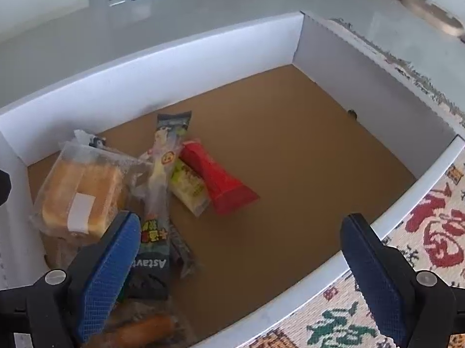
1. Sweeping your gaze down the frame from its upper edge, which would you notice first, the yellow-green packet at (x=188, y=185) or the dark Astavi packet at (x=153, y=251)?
the yellow-green packet
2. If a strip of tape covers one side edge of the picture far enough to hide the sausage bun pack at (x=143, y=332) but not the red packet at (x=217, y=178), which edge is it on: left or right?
left
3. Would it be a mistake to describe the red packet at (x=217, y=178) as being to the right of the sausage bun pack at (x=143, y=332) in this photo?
no
